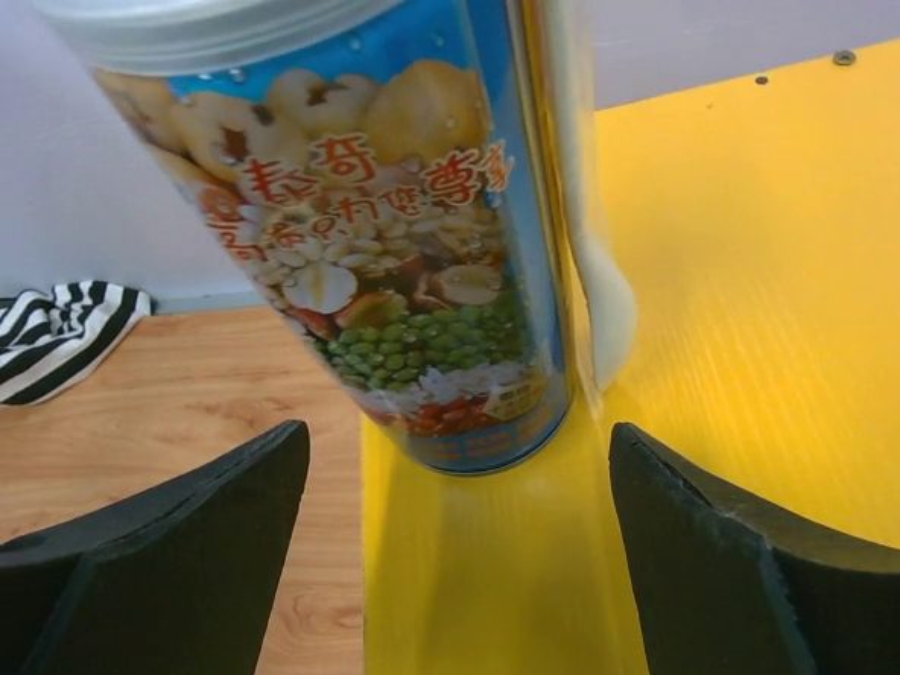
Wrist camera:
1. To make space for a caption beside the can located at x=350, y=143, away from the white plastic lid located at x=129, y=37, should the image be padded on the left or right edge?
right
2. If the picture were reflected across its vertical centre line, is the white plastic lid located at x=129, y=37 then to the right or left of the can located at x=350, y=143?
right
